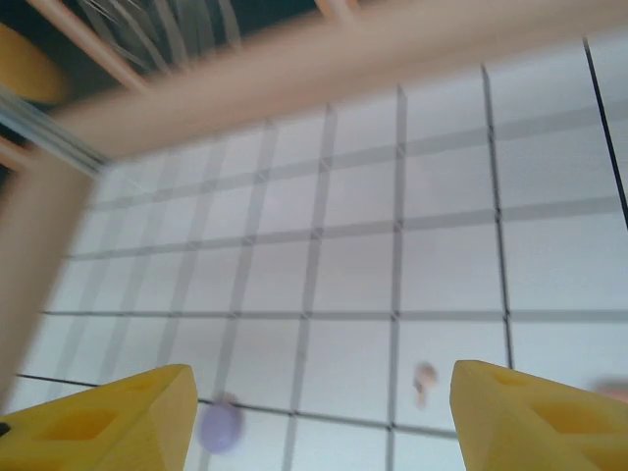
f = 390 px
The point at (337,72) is 27 mm above the work surface.
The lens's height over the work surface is 371 mm.
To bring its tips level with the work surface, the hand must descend 282 mm.
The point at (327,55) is 56 mm above the work surface.
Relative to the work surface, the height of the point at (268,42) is 99 mm.
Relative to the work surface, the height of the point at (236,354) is 0 mm.
